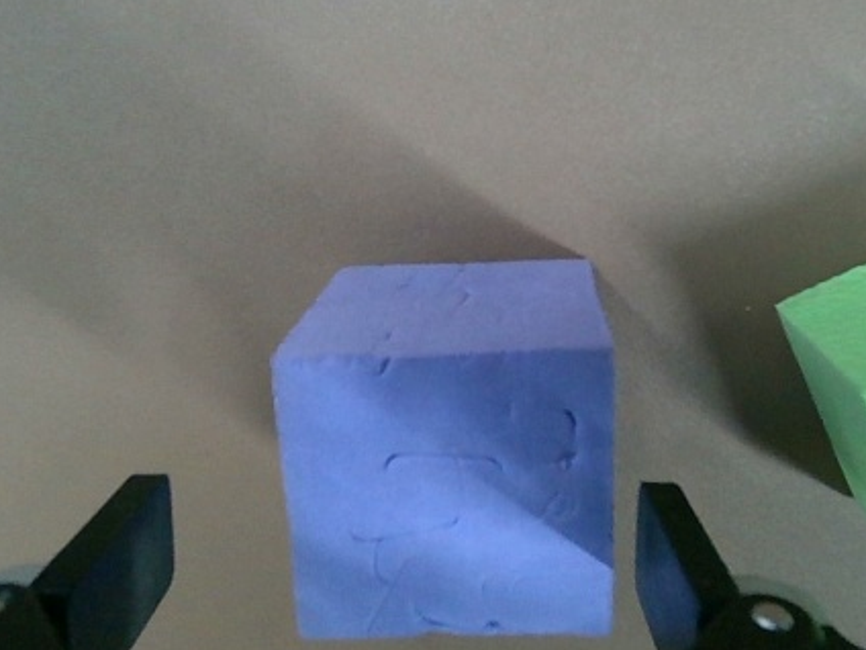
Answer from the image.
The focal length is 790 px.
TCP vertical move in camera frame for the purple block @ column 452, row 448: up
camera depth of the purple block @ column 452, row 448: 0.143 metres
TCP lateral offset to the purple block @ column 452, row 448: 0.010 metres right
